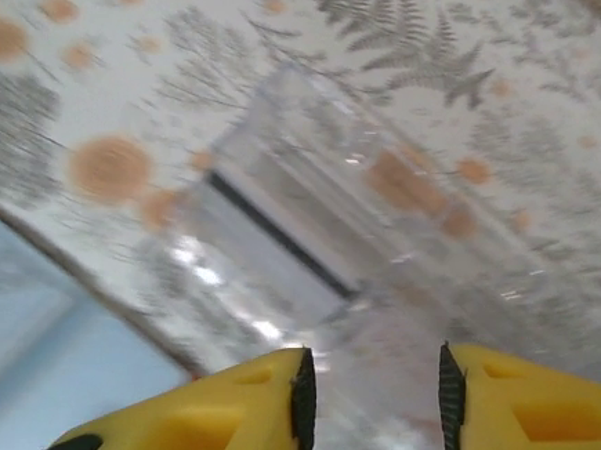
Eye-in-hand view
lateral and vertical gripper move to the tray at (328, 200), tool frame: Left: 21 millimeters, then down: 51 millimeters
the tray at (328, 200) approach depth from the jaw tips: 154 millimeters
